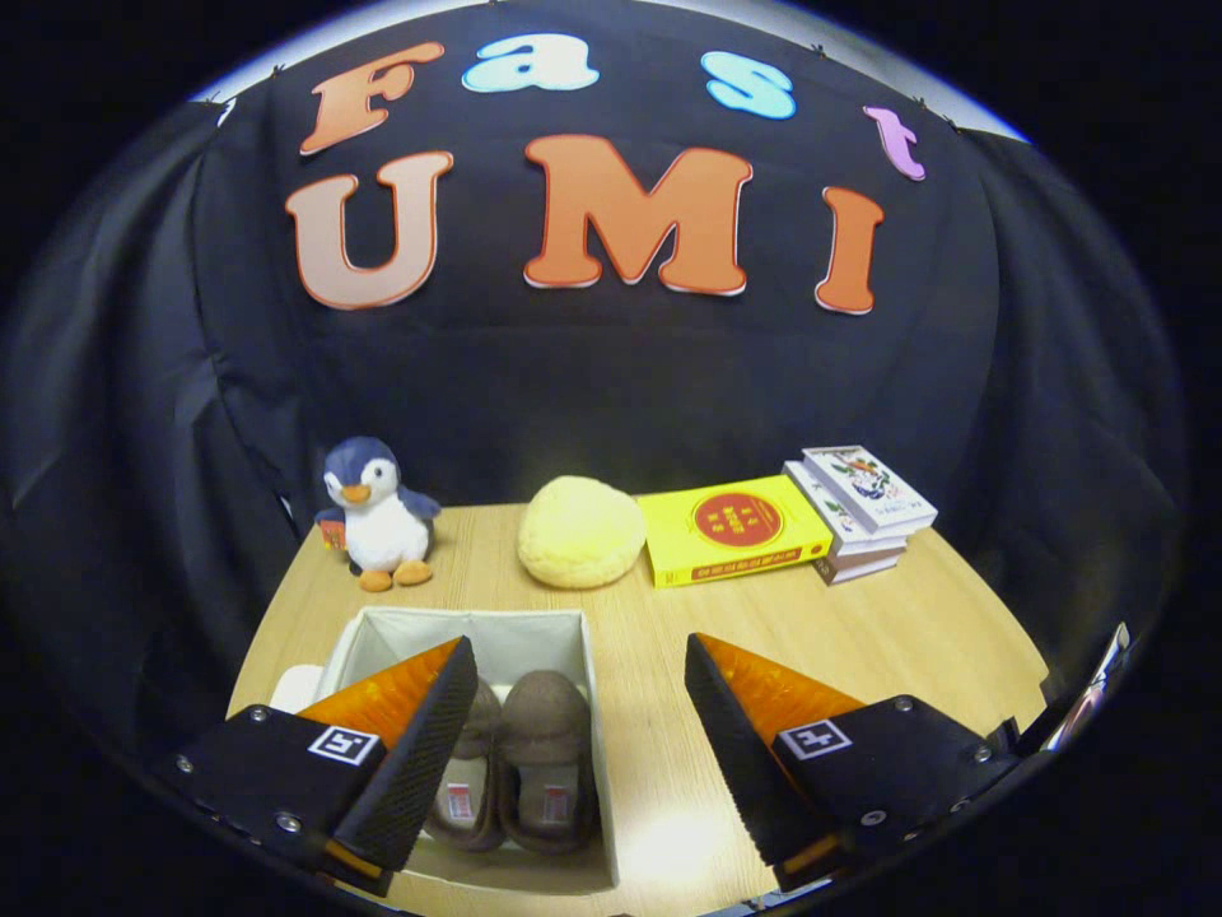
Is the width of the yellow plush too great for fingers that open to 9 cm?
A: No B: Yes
B
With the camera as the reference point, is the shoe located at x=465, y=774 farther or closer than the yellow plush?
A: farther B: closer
B
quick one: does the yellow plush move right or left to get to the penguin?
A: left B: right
A
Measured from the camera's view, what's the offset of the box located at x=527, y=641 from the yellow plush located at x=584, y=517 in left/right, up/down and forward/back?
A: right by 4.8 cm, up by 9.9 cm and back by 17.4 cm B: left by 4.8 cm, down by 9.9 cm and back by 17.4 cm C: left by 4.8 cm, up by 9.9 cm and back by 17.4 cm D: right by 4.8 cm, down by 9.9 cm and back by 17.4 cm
B
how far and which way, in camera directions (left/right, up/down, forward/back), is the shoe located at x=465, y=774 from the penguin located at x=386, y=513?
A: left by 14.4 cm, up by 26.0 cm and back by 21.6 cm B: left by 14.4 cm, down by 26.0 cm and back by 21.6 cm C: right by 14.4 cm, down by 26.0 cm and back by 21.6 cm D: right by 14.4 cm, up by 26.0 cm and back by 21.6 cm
C
